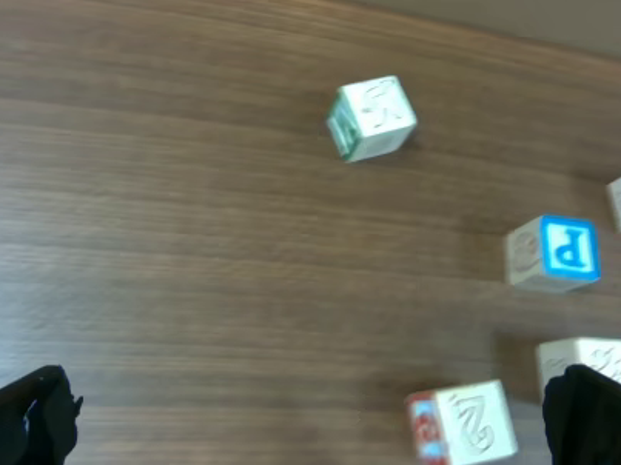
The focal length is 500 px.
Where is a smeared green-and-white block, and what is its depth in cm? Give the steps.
Location: (373, 117)
Endpoints: (330, 128), (411, 108)
Size in pixels = √((411 − 330)² + (128 − 108)²) = 83 px
Physical size ≈ 4.3 cm
Depth = focal length × physical size ÷ size in pixels = 500 × 4.3 ÷ 83 = 25.9 cm
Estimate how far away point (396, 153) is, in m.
0.275
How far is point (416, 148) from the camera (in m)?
0.279
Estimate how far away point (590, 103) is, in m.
0.319
